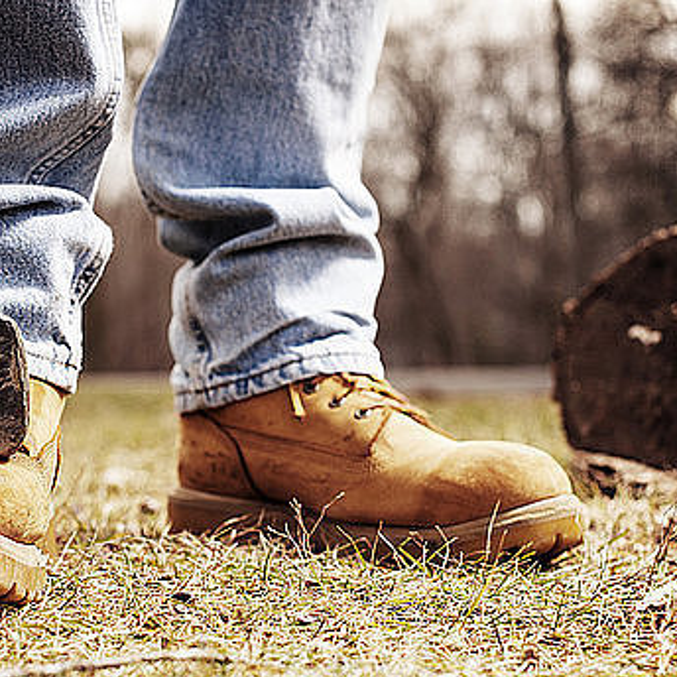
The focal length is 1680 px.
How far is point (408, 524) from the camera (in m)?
1.03
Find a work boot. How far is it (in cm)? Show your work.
Pixel: (369, 477)
Endpoints: (180, 445), (581, 508)
Span in pixels = √((581 − 180)² + (508 − 445)²) = 406 px
Physical span ≈ 25.6 cm
Depth = focal length × physical span ÷ span in pixels = 1680 × 25.6 ÷ 406 = 105.9 cm
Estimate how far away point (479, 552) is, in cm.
101.2
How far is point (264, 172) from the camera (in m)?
1.09
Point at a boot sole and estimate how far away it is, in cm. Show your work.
Pixel: (388, 540)
Endpoints: (168, 516), (581, 536)
Span in pixels = √((581 − 168)² + (536 − 516)²) = 413 px
Physical span ≈ 25.1 cm
Depth = focal length × physical span ÷ span in pixels = 1680 × 25.1 ÷ 413 = 102.1 cm
